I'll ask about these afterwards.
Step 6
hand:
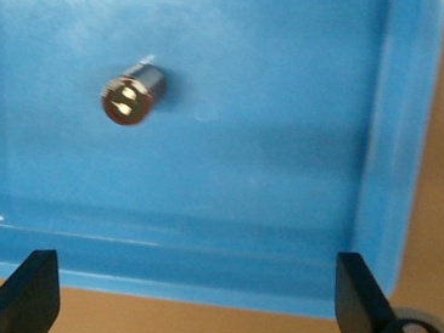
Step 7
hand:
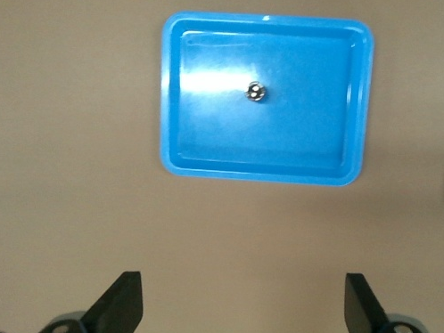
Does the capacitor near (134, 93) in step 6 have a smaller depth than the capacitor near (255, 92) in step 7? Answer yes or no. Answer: yes
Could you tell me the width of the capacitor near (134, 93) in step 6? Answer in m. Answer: 0.029 m
